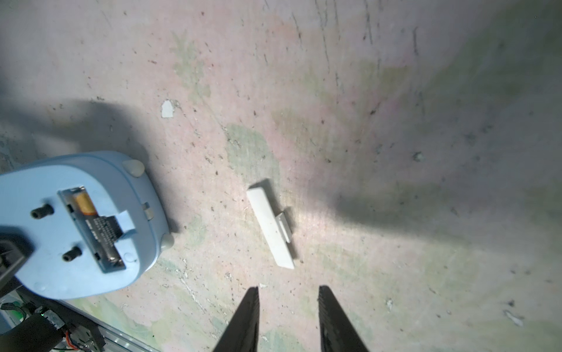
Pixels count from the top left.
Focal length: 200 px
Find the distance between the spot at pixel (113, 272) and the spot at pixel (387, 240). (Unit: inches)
6.9
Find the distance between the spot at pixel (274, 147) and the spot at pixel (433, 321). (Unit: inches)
5.4
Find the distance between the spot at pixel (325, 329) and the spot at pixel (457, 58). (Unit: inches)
4.4
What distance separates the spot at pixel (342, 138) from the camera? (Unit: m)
0.101
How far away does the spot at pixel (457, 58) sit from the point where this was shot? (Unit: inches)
3.0
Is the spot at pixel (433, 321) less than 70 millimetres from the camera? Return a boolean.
False
